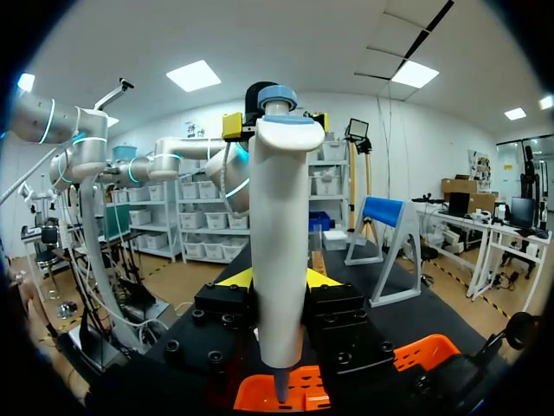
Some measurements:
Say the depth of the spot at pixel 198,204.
The spot at pixel 198,204 sits 279 centimeters from the camera.
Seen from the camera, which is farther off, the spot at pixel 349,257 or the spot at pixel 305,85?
Of the spot at pixel 349,257 and the spot at pixel 305,85, the one with the larger depth is the spot at pixel 305,85.
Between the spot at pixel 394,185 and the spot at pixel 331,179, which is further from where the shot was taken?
Depth comparison of the spot at pixel 331,179 and the spot at pixel 394,185: the farther is the spot at pixel 394,185.
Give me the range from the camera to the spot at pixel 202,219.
The camera sees the spot at pixel 202,219 at a depth of 257 centimeters.
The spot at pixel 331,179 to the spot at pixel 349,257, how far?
A straight line from the spot at pixel 331,179 to the spot at pixel 349,257 would be 155 centimeters long.
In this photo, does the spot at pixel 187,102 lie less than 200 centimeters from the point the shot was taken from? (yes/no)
No
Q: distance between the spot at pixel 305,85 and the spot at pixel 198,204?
The straight-line distance between the spot at pixel 305,85 and the spot at pixel 198,204 is 254 centimeters.
